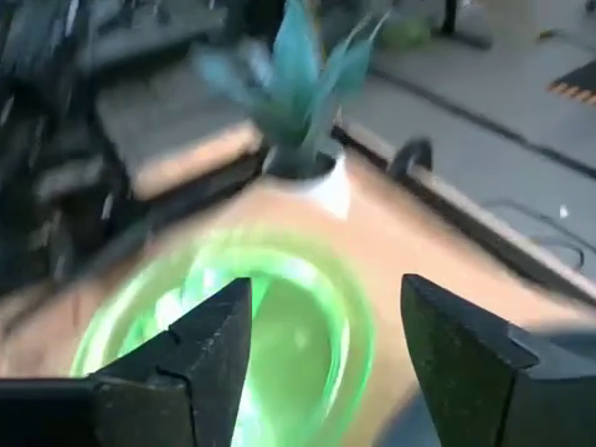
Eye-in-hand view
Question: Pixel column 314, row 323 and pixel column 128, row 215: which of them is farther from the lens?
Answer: pixel column 128, row 215

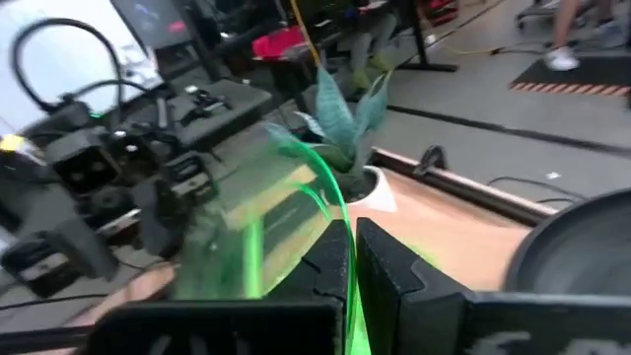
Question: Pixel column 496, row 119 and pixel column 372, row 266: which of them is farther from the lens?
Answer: pixel column 496, row 119

